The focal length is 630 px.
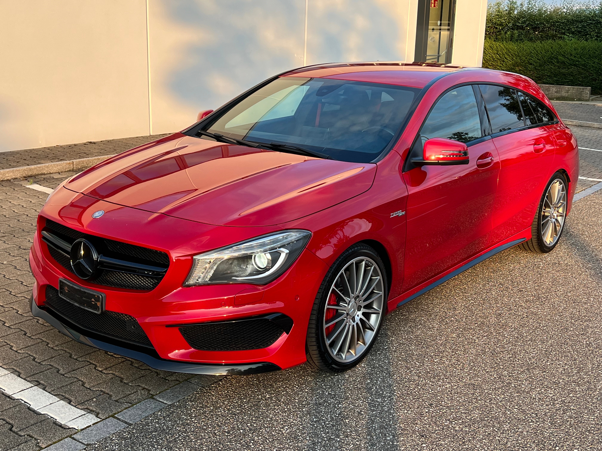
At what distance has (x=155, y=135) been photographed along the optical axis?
11.1m

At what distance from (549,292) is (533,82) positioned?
2.20m

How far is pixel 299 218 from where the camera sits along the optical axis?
3363 mm

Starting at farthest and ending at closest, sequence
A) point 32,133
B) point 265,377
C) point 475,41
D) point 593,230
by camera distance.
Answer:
point 475,41
point 32,133
point 593,230
point 265,377

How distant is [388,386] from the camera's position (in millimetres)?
3680

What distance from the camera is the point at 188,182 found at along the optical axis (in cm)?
372

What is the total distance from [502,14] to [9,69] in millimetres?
26396

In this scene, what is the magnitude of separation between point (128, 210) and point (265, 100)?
198 centimetres

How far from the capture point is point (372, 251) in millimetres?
3805

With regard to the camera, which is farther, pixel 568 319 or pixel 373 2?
pixel 373 2

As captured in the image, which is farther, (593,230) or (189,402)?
(593,230)

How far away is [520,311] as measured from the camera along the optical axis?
482 cm

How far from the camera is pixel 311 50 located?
13758 millimetres

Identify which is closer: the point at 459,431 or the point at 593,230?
the point at 459,431

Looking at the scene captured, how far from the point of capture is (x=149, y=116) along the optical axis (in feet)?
36.0

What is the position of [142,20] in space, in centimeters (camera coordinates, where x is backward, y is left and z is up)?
(-1056, 265, 344)

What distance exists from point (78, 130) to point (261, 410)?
779 cm

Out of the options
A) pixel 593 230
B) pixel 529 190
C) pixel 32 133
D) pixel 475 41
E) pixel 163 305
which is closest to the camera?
pixel 163 305

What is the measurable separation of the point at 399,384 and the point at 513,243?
7.89 feet

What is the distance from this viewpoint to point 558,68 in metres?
25.6

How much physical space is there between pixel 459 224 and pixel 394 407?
1.62 m

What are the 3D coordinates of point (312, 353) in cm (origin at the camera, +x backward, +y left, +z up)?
(-354, -7, -72)

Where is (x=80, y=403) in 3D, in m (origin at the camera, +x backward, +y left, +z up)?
(-3.34, 1.16, -0.94)
